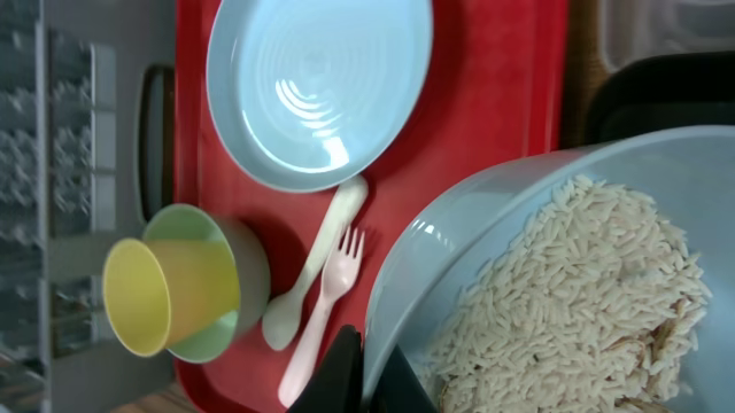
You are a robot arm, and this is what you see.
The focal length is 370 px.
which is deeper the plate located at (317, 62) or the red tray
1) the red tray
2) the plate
2

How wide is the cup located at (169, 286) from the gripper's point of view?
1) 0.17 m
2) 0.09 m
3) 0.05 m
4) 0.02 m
2

